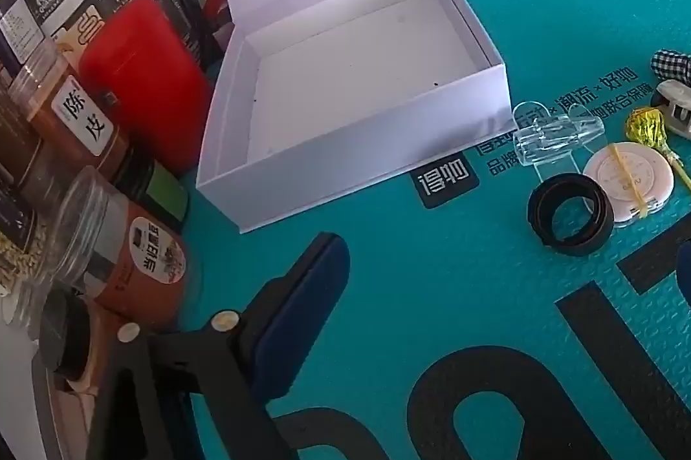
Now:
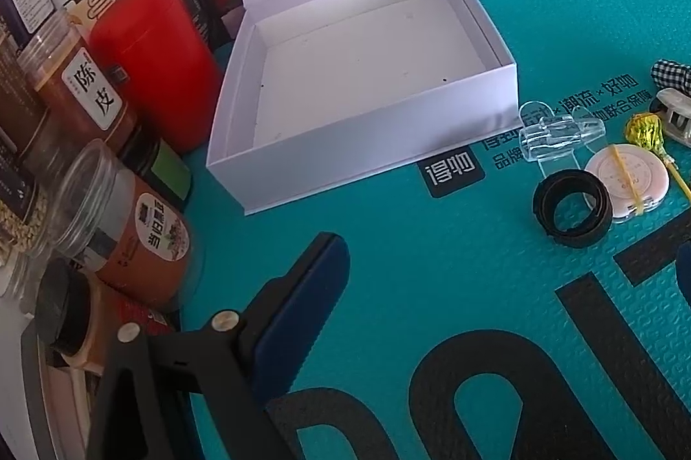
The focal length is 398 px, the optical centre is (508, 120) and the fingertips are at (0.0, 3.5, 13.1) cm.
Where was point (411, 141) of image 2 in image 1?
[403, 149]
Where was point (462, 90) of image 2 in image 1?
[452, 94]
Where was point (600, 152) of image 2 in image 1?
[600, 152]
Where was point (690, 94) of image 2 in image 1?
out of view
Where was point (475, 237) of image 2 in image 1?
[470, 248]
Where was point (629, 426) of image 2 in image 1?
[636, 441]
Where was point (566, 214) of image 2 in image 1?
[565, 220]
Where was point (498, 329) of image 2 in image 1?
[497, 344]
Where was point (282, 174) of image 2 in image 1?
[275, 190]
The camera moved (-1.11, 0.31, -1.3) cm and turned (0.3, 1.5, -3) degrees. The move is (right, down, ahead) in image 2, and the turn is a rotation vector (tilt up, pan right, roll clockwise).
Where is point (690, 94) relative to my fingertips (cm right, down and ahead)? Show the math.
Same point in image 1: out of view, so can't triangulate
Estimated depth: about 26.7 cm
Right of the camera: about 13.2 cm
Down from the camera: about -2.0 cm
From the fingertips = (right, down, depth) - fingertips = (13.2, -2.0, 26.7) - (0.0, 3.5, 13.1) = (13.2, -5.5, 13.6) cm
Between the fingers? no
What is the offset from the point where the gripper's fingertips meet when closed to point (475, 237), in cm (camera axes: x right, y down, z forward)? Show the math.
Same point in image 1: (470, 248)
Lens distortion: small
With the camera's turn undone = (470, 248) rotated by (-0.3, -1.5, 3) degrees = (453, 248)
Parallax in x = 453 - 475 = -22 px
Pixels from centre = 453 - 508 = -55 px
Depth = (focal length * move right - pixels from centre * move ahead) / parallax = (398 * (-1.11) - (-55) * (-1.3)) / (-22) = (-441.78 - 71.5) / (-22) = -513.28 / (-22) = 23.3 cm
Right of the camera: about -2.0 cm
Down from the camera: about 7.1 cm
From the fingertips = (right, down, depth) - fingertips = (-2.0, 7.1, 23.3) - (0.0, 3.5, 13.1) = (-2.0, 3.6, 10.2) cm
Between the fingers? no
